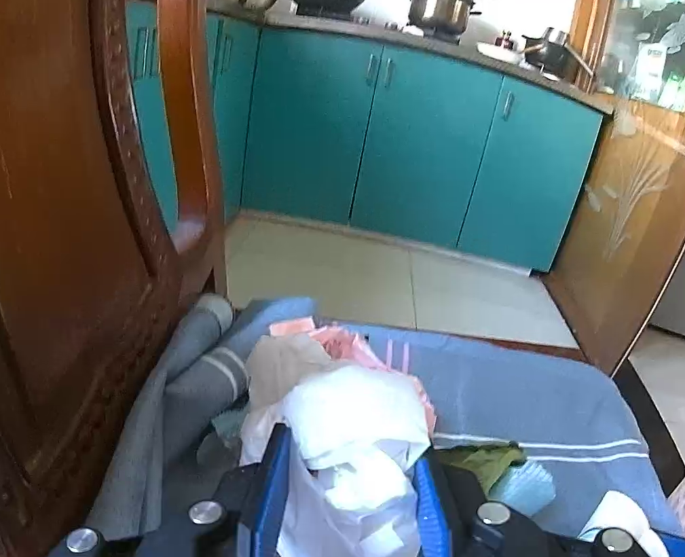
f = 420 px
[request] Tell me how far it is between the spot at (594, 57) and the spot at (310, 100). [cm] Round it.
[reply] 123 cm.
[request] The spot at (310, 100) closer than 70 cm to the lens? (Y/N)
[reply] N.
[request] Give me the range from the camera to the spot at (554, 457). [cm] Round it.
[reply] 29 cm.
[request] Pick the nearer of the spot at (59, 356) and the spot at (594, 57).
[reply] The spot at (59, 356).
[request] If you stretched a string from the spot at (59, 356) straight to the spot at (554, 457), how long would it be, in cm? Round it.
[reply] 35 cm.
